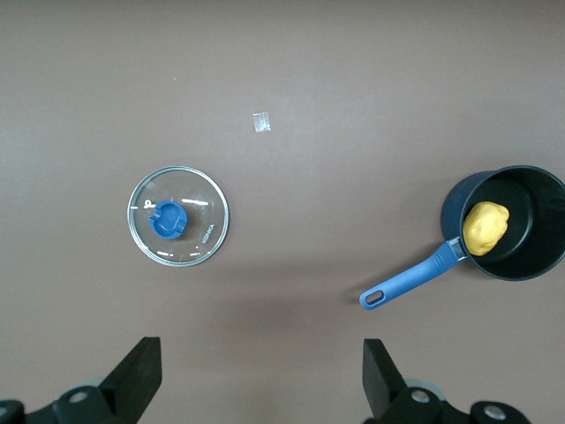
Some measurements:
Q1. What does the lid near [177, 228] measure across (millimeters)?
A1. 174 mm

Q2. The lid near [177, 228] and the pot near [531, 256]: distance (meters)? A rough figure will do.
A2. 0.57 m

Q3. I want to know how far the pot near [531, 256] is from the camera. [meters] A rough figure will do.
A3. 0.55 m

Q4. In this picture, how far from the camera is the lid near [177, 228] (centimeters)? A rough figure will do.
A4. 53 cm

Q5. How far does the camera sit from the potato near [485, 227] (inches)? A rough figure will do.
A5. 21 in

